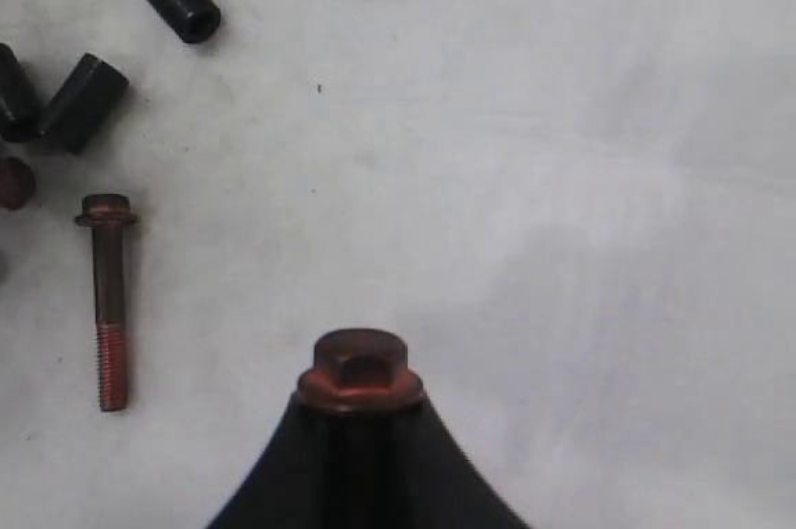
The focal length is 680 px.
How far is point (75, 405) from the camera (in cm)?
22.9
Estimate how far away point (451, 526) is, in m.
0.08
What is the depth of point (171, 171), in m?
0.24
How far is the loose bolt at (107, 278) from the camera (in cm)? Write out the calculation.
True size ≈ 7.2 cm
Edge pixels: (107, 194), (107, 411)
Size in pixels = 411 − 194 = 217 px
Depth = focal length × true size ÷ size in pixels = 680 × 7.2 ÷ 217 = 22.6 cm
